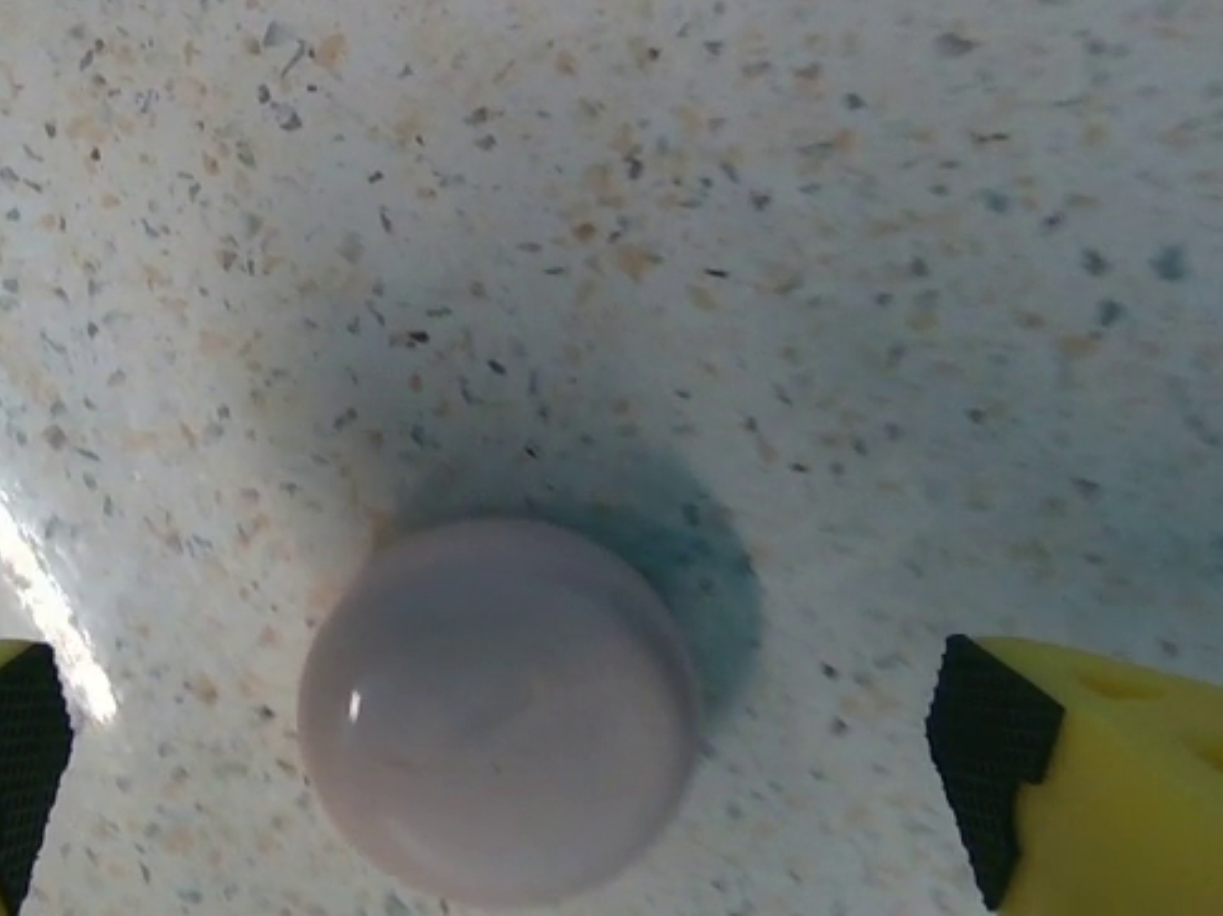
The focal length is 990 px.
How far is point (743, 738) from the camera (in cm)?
13.4
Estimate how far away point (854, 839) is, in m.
0.136
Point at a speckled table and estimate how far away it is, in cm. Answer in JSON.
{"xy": [756, 36], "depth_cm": 11.6}
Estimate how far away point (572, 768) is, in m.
0.115
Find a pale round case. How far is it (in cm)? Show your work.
Position in the image: (499, 695)
Opposite edges: (335, 606), (666, 822)
Size in pixels = √((666 − 335)² + (822 − 606)²) = 395 px
Physical size ≈ 4.7 cm
Depth = focal length × physical size ÷ size in pixels = 990 × 4.7 ÷ 395 = 11.8 cm
